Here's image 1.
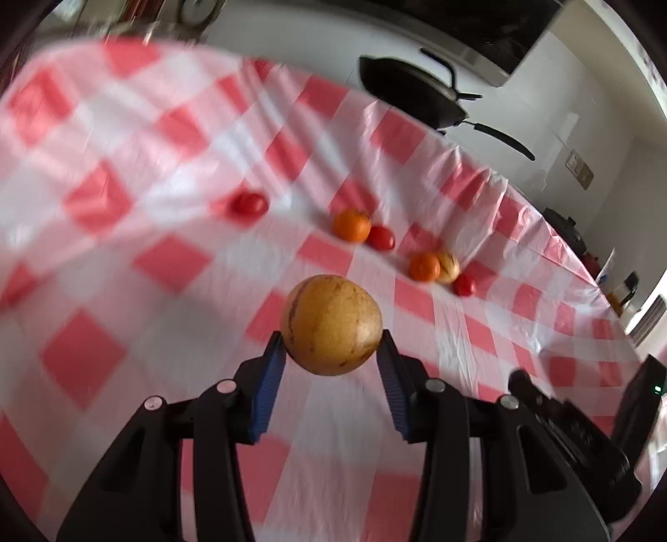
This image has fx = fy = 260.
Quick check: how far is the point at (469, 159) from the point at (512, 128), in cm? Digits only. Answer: 71.2
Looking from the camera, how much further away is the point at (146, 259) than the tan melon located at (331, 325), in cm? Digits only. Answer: 7.3
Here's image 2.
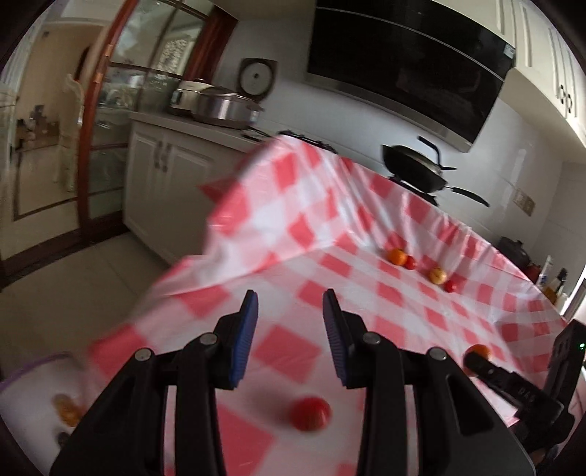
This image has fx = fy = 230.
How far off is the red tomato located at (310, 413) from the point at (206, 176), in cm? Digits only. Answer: 80.0
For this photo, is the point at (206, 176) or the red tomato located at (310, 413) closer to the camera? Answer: red tomato located at (310, 413)
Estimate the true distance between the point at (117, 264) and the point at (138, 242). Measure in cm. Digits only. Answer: 24.5
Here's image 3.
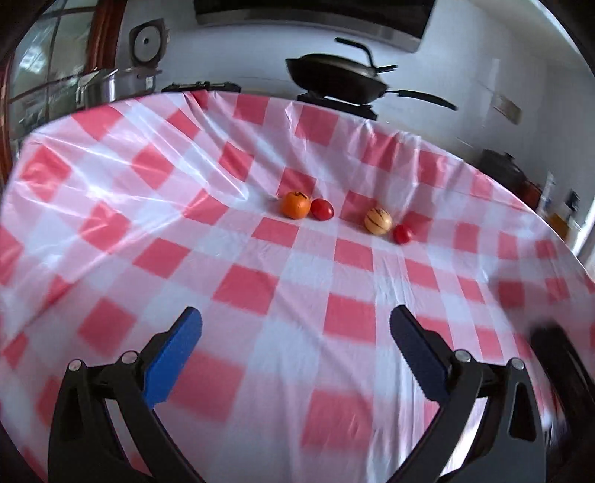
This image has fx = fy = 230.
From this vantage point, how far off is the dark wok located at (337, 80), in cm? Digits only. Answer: 46.0
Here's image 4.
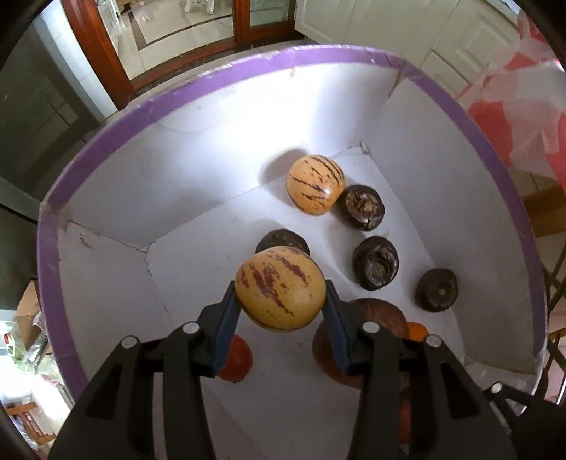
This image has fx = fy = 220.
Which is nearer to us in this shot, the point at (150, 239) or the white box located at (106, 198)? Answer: white box located at (106, 198)
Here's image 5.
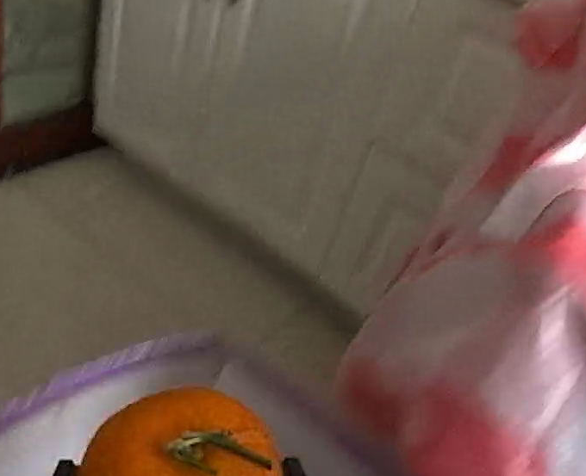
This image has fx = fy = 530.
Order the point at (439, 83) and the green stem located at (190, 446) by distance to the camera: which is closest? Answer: green stem located at (190, 446)
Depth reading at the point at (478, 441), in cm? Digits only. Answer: 15.8
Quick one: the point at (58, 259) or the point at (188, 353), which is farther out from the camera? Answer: point at (58, 259)
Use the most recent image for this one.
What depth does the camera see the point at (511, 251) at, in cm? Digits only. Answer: 19.5
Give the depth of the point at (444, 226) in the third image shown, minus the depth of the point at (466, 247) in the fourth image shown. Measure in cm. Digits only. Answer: 21.8
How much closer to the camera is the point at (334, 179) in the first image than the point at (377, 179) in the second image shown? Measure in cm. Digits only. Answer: 20.0
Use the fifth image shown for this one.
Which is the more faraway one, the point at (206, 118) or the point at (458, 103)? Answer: point at (206, 118)
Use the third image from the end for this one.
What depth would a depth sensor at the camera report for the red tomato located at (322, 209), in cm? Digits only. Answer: 35.5
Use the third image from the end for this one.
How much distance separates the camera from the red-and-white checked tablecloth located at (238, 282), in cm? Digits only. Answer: 23.8
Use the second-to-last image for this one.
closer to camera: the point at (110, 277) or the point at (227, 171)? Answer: point at (110, 277)
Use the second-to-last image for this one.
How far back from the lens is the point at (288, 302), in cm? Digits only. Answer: 9.4
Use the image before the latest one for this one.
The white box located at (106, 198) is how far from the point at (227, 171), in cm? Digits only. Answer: 8.8
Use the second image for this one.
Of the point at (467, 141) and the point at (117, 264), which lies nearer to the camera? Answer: point at (467, 141)
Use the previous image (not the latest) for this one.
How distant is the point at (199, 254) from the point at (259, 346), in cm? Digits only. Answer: 9.1
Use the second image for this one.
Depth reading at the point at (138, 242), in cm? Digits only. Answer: 117.7
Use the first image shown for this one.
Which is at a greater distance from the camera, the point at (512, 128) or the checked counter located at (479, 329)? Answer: point at (512, 128)
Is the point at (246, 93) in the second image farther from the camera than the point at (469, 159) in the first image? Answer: yep
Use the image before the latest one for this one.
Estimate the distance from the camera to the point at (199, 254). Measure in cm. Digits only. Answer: 17.2
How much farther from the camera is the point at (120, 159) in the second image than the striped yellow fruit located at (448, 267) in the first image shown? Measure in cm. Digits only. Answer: 72.4
